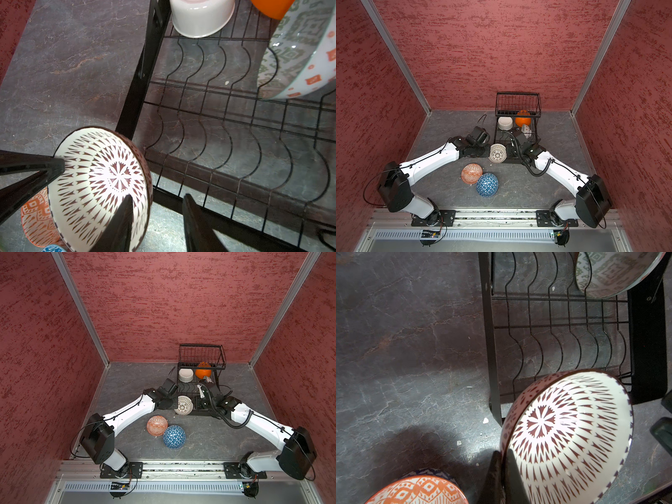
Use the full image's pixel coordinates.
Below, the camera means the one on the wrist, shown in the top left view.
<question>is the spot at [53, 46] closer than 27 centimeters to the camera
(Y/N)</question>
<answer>N.</answer>
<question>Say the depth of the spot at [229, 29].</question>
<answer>26.7 centimeters.</answer>
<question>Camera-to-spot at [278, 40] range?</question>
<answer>21.8 centimeters.</answer>
